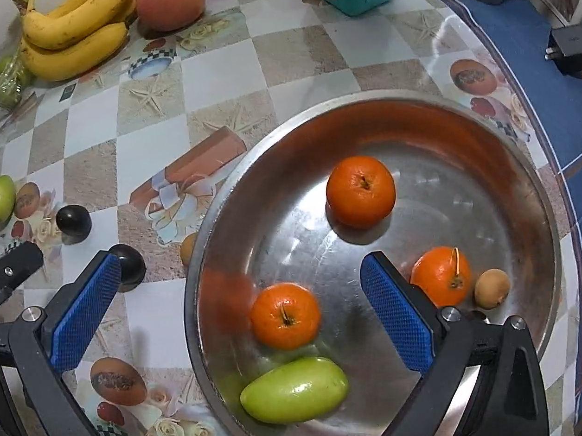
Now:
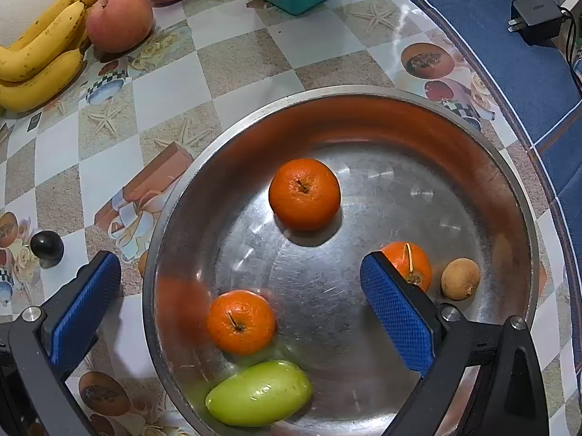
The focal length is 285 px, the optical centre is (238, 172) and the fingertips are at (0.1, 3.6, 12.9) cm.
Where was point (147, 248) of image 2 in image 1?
[192, 232]
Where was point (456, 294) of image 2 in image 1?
[487, 302]
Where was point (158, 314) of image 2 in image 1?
[201, 302]
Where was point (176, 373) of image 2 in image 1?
[211, 364]
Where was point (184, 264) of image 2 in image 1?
[231, 252]
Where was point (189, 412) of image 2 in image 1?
[221, 405]
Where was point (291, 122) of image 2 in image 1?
[349, 120]
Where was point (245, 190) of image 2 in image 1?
[297, 183]
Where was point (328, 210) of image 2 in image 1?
[383, 209]
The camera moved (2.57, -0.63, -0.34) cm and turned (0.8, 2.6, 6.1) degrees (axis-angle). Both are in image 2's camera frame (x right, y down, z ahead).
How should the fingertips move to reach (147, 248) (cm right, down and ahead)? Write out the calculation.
In image 1: (192, 232)
Lens distortion: too large to triangulate
Estimated depth ≈ 18.7 cm
Right of the camera ≈ -6.4 cm
Down from the camera ≈ 5.3 cm
Offset = (right, down, depth) - fingertips = (-6.4, 5.3, 18.7) - (0.1, 3.6, 12.9) = (-6.5, 1.7, 5.8) cm
Is that point where the fingertips would close? no
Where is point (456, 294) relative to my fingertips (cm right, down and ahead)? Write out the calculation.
In image 1: (487, 302)
Lens distortion: too large to triangulate
Estimated depth ≈ 11.3 cm
Right of the camera ≈ 12.1 cm
Down from the camera ≈ 6.8 cm
Offset = (right, down, depth) - fingertips = (12.1, 6.8, 11.3) - (0.1, 3.6, 12.9) = (12.0, 3.2, -1.6) cm
Is that point where the fingertips would close? no
